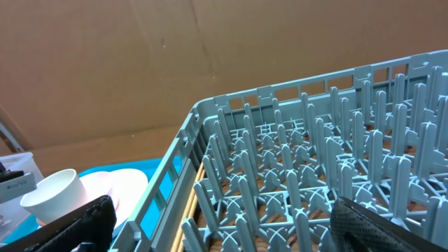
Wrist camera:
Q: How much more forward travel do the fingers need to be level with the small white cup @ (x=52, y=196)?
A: About 16.9 cm, forward only.
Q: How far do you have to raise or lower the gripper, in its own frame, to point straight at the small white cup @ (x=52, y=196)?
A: You'd move 14.8 cm down.
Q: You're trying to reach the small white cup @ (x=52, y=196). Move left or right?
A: I'd say left.
